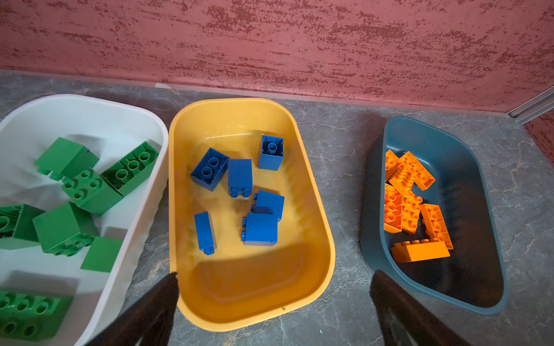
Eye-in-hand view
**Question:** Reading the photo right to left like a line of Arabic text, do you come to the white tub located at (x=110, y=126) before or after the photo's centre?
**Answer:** after

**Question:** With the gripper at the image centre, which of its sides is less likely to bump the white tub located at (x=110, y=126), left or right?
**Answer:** right

